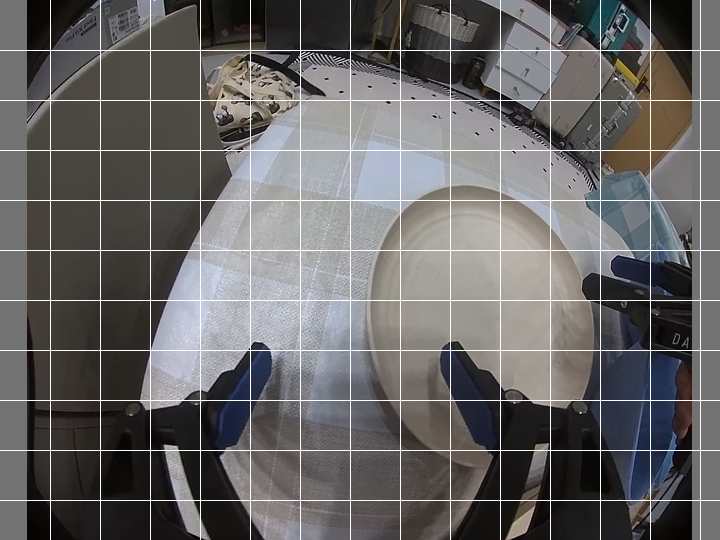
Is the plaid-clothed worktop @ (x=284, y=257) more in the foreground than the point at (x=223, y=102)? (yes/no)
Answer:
Yes
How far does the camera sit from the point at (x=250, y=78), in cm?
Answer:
62.3 cm
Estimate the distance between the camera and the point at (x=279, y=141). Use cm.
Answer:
19.7 cm
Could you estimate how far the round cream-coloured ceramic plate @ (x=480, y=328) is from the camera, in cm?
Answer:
15.7 cm
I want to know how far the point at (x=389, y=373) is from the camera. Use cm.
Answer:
13.2 cm
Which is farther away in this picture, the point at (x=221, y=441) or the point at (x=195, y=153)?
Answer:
The point at (x=195, y=153)
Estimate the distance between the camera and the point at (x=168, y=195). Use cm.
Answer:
25.0 cm
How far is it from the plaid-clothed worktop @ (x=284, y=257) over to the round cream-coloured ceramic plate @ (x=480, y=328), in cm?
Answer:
13.8 cm
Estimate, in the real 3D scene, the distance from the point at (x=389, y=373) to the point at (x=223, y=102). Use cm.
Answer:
84.7 cm
